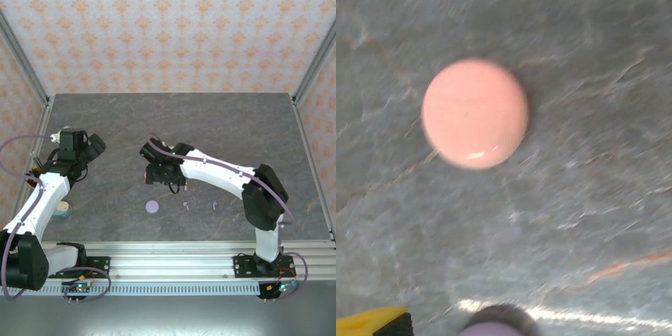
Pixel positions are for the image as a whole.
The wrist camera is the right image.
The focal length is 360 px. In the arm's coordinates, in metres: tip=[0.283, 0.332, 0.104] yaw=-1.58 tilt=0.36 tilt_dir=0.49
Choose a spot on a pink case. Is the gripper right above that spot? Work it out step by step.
Pink case: pixel (476, 111)
Where the gripper would land: (589, 236)
Offset right in the picture ≈ -0.049 m
Offset up in the picture ≈ 0.060 m
Picture right, in the arm's axes = (cos(yaw), sin(yaw)) = (cos(-1.58), sin(-1.58)) = (-0.009, -1.000)
Picture up, in the arm's axes = (-sin(yaw), cos(yaw)) = (1.000, -0.009)
Move = offset right × picture right + offset up × picture up = -0.049 × (-0.009, -1.000) + 0.060 × (1.000, -0.009) = (0.060, 0.048) m
Goal = tip + move = (0.283, 0.332) + (0.060, 0.048) = (0.343, 0.380) m
Distance to move = √(0.060² + 0.048²) = 0.077 m
Lined up (within 0.02 m)? 0.077 ≥ 0.02, so no
